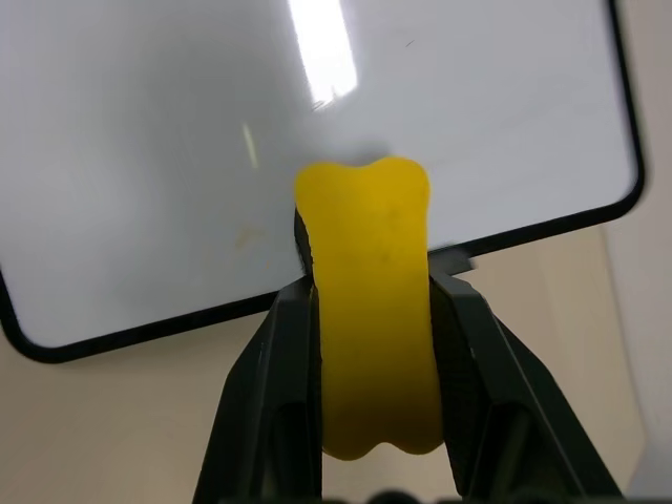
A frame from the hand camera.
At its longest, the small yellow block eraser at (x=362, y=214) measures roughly 5.6 cm.
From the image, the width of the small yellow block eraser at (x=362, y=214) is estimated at 2.2 cm.
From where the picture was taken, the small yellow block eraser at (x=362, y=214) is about 8.7 cm away.
